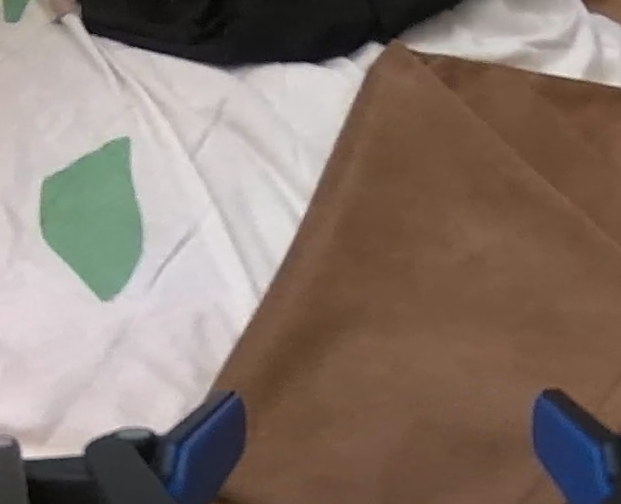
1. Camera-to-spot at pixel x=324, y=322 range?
23.5 cm.
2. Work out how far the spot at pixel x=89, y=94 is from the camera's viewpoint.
30.2 cm.
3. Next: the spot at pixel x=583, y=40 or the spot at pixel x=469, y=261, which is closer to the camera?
The spot at pixel x=469, y=261.
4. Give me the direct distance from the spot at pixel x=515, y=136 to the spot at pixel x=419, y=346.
12.5 cm.
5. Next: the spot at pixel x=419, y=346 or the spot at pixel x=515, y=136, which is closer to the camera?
The spot at pixel x=419, y=346.
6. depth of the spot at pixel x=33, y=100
30.2 cm.
